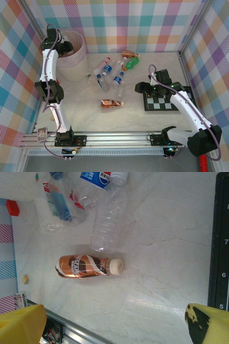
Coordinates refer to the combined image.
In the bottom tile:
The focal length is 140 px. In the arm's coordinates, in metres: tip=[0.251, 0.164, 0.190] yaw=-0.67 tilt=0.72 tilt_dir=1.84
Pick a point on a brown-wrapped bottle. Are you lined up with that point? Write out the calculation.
Brown-wrapped bottle: pixel (84, 267)
Going straight down, the gripper lands at: (175, 273)
Error right in the image ≈ -0.171 m
Error up in the image ≈ 0.005 m
Image right, in the arm's axes = (cos(yaw), sin(yaw)) = (cos(-0.67), sin(-0.67)) = (0.784, -0.621)
Image up, in the arm's axes = (-sin(yaw), cos(yaw)) = (0.621, 0.784)
Move = error right × image right + error up × image up = -0.171 × (0.784, -0.621) + 0.005 × (0.621, 0.784) = (-0.131, 0.110) m
New position = tip + move = (0.251, 0.164) + (-0.131, 0.110) = (0.120, 0.274) m
Distance to move = √((-0.131)² + 0.110²) = 0.171 m
Lined up (within 0.02 m)? 0.171 ≥ 0.02, so no
